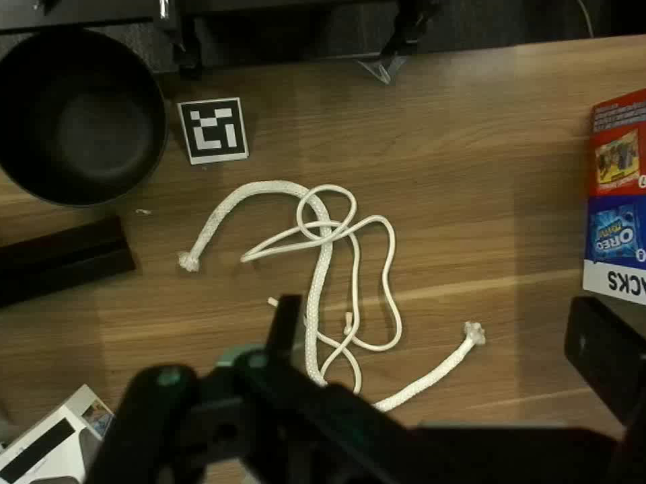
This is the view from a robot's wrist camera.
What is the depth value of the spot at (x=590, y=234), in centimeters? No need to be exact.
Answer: Approximately 62 cm.
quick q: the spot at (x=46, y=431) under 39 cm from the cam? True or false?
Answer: False.
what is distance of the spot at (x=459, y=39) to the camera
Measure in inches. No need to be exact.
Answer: Approximately 51 in.
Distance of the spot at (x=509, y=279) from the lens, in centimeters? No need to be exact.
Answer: Approximately 62 cm.
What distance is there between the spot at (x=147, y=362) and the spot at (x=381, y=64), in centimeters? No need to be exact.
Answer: Approximately 44 cm.
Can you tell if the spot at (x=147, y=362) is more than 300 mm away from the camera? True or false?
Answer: True.
